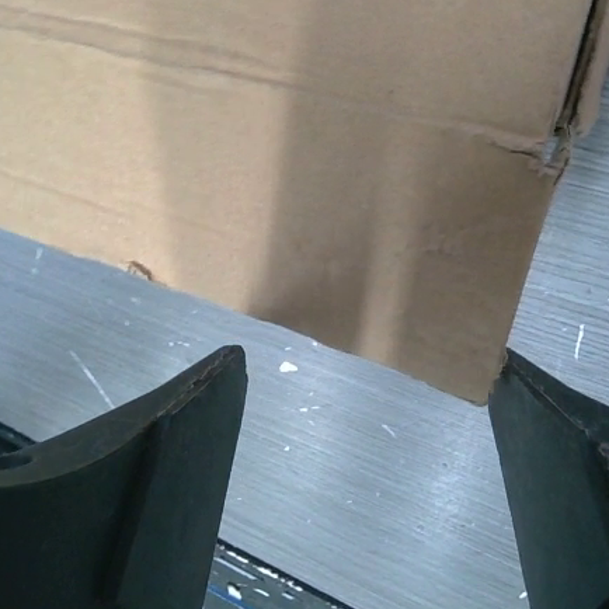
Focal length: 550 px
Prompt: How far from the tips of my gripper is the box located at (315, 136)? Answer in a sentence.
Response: Distance is 2.5in.

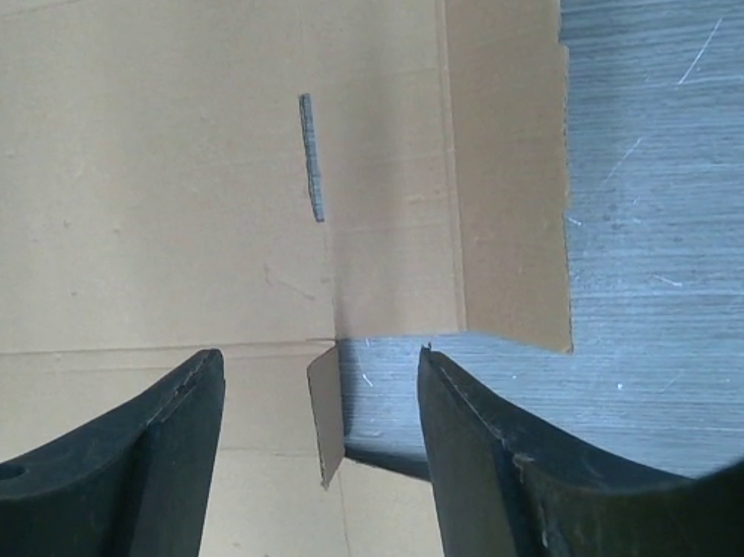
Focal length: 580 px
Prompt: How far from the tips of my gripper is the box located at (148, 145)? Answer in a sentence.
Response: Distance is 7.5in.

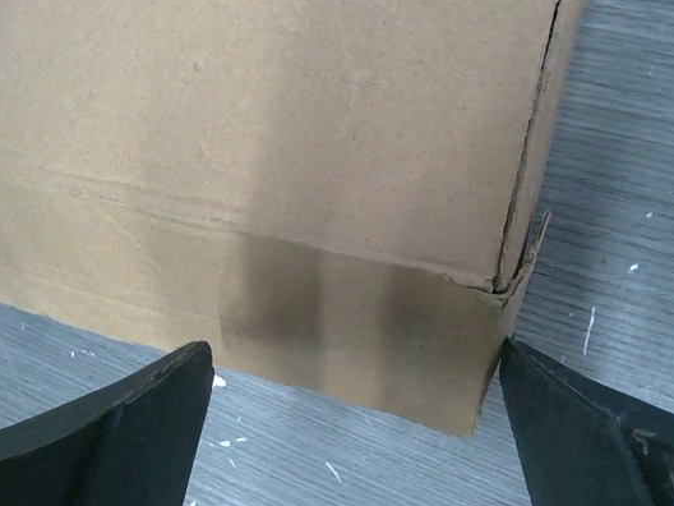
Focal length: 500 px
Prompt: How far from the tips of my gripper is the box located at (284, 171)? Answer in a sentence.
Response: Distance is 2.1in.

